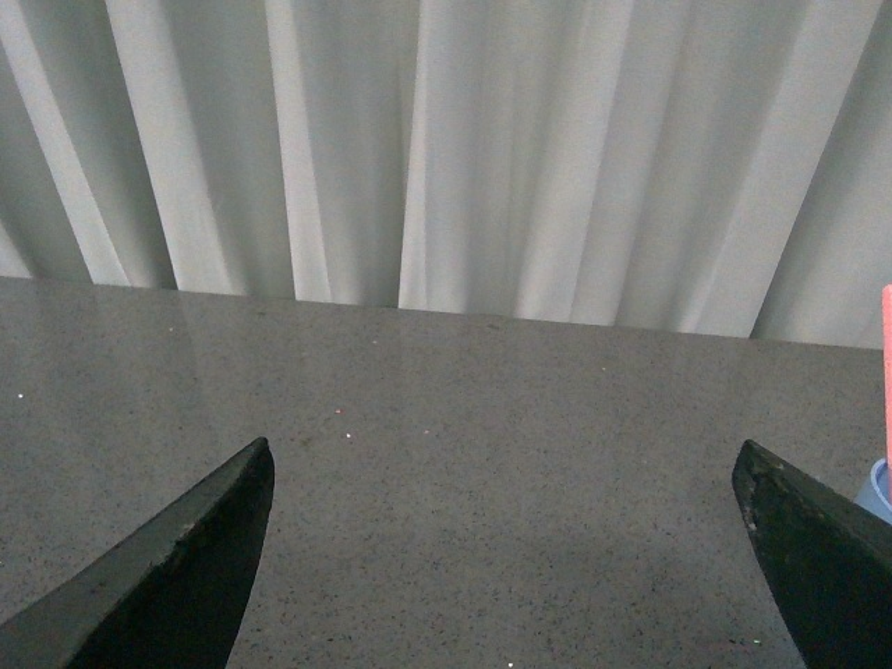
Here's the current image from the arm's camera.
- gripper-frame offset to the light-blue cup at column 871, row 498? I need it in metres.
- right 0.240 m, then down 0.170 m, then forward 0.155 m
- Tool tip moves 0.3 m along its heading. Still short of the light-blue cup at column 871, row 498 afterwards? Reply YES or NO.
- NO
